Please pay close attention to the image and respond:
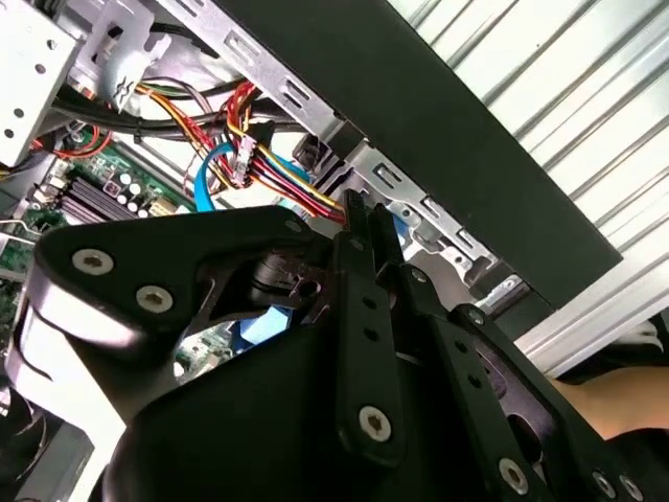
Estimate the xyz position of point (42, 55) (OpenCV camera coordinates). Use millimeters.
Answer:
(-101, -67, 143)

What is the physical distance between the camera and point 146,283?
0.238 ft

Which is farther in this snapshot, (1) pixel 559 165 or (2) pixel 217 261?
(1) pixel 559 165

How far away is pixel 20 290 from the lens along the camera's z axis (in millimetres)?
360

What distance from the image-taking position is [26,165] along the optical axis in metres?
0.300

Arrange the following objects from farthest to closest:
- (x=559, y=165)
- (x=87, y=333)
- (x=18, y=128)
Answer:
(x=559, y=165), (x=18, y=128), (x=87, y=333)

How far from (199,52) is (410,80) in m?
0.205

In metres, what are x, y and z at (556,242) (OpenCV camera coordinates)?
(0.093, -0.003, 0.172)

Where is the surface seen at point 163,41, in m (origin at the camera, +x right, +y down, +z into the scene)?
(-0.096, -0.118, 0.233)

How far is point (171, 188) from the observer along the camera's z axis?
326mm

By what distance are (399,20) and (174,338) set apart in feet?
0.383

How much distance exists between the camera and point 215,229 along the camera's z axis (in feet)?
0.315

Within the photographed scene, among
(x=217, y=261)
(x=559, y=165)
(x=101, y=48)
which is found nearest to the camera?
(x=217, y=261)

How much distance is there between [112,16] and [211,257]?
8.31 inches

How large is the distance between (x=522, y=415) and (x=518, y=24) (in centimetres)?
28.3

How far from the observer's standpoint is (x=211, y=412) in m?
0.062

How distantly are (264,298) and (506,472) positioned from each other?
6.7 centimetres

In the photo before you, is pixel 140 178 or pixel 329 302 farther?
pixel 140 178

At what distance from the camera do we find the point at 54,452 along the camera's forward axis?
1.153 feet

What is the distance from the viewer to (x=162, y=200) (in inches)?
12.68

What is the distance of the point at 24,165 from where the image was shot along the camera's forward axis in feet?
0.984

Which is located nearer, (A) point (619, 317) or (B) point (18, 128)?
(B) point (18, 128)

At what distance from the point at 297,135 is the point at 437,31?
12.2cm
